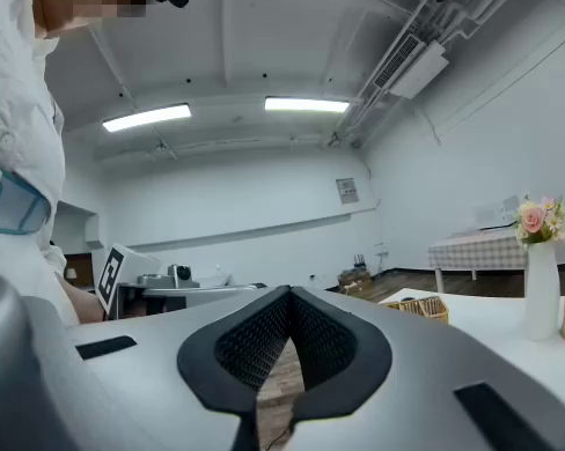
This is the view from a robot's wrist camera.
Query: ok so the spot at [338, 89] and the spot at [199, 267], which one is further away from the camera in this shot
Result: the spot at [199, 267]
Query: Can you tell how far the spot at [257, 180] is from the camera?
Result: 3.23 meters
Query: Give me the range from the camera to the spot at [338, 201].
Result: 3.48 meters
Query: I want to know how far the spot at [293, 146] is from the camera.
Result: 3.41 meters
Query: Need depth of the spot at [325, 263] from the camera.
Result: 3.35 meters
Query: In the actual world, the spot at [257, 180] is how far from the spot at [338, 89]?
Result: 2.19 meters
